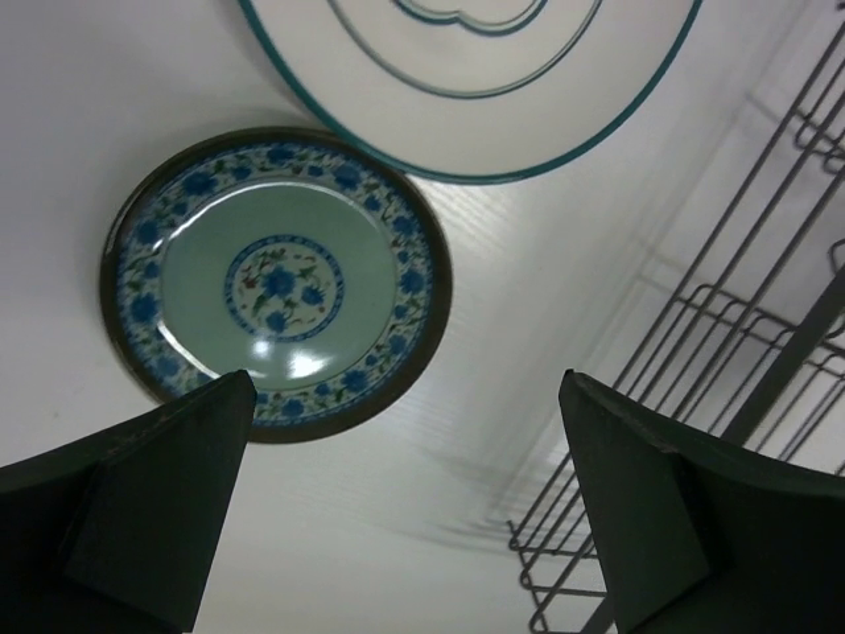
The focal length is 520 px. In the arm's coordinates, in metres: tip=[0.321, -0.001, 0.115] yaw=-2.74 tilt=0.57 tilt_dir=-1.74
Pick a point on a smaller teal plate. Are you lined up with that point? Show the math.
Smaller teal plate: at (279, 283)
Where the gripper would land: (336, 271)
Gap right in the picture ≈ -0.026 m
Gap up in the picture ≈ -0.003 m
Picture right, in the arm's axes = (cos(yaw), sin(yaw)) = (cos(-2.74), sin(-2.74)) = (-0.920, -0.391)
Picture up, in the arm's axes = (-sin(yaw), cos(yaw)) = (0.391, -0.920)
Move = gap right × picture right + gap up × picture up = -0.026 × (-0.920, -0.391) + (-0.003) × (0.391, -0.920) = (0.023, 0.013) m
Target = tip + move = (0.321, -0.001) + (0.023, 0.013) = (0.344, 0.012) m
Length of the move = √(0.023² + 0.013²) = 0.026 m
Lined up (within 0.02 m)? 0.026 ≥ 0.02, so no
